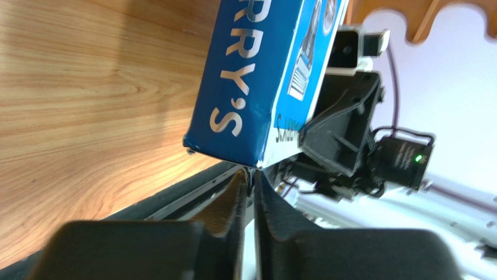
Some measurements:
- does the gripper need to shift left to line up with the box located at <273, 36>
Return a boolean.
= False
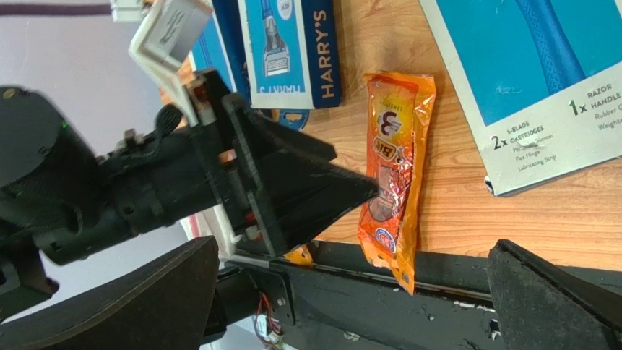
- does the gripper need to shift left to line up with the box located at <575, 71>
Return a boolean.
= False
